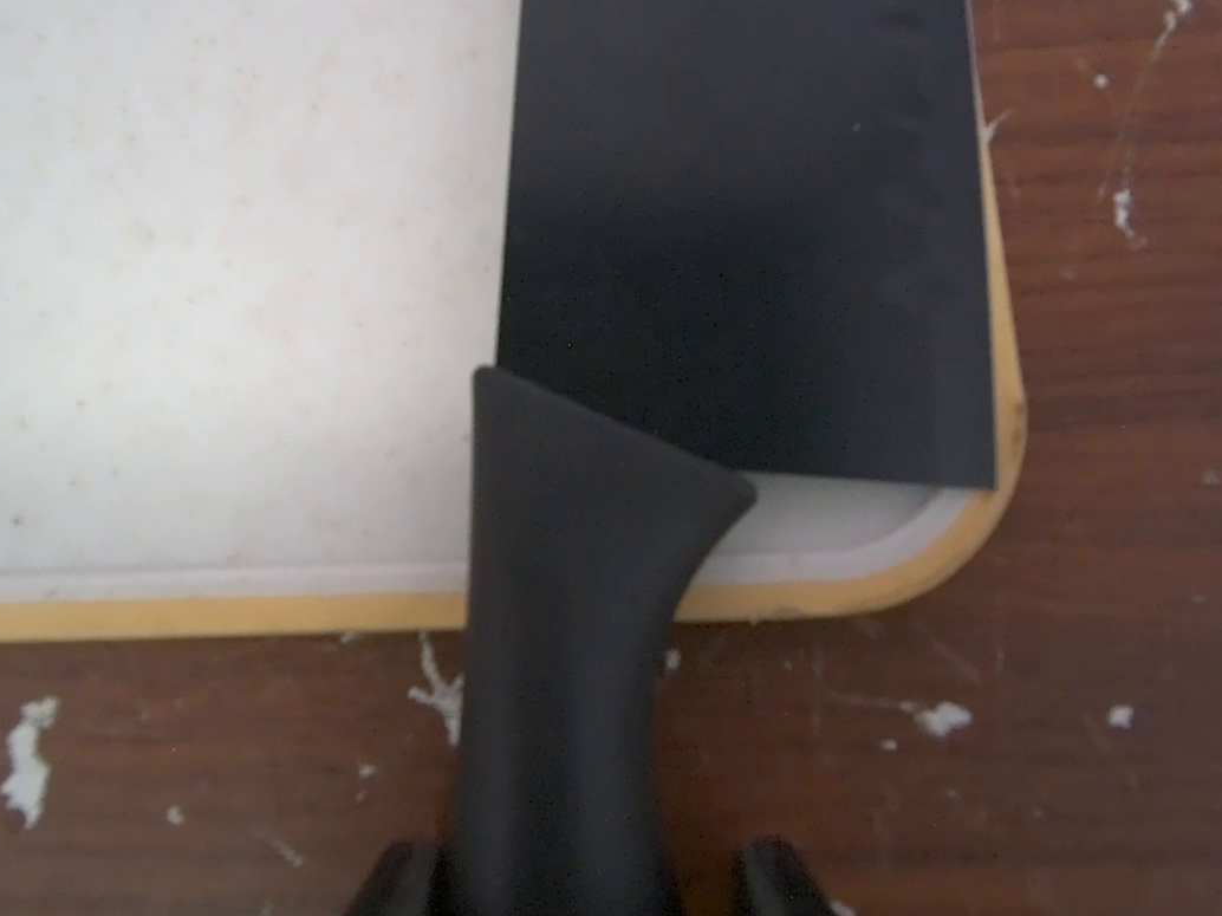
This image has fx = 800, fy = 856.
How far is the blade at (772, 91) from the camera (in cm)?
11.8
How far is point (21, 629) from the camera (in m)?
0.11
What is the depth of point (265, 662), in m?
0.11
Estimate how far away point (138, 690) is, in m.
0.11
